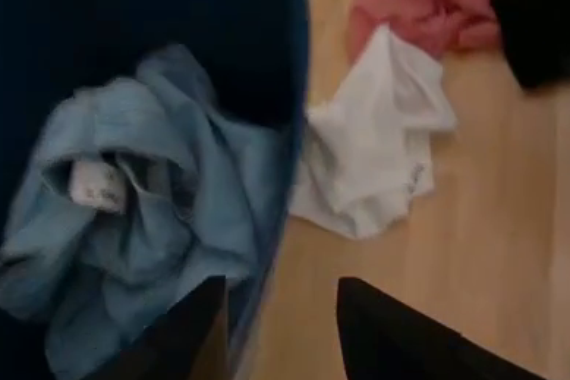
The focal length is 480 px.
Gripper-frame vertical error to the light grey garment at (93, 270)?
13.2 centimetres down
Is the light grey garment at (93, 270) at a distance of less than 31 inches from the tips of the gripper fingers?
Yes
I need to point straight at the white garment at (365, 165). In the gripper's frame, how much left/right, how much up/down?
11.2 centimetres to the right, then 5.5 centimetres down
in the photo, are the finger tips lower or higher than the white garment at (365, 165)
Lower
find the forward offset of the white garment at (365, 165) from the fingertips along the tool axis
36.3 centimetres
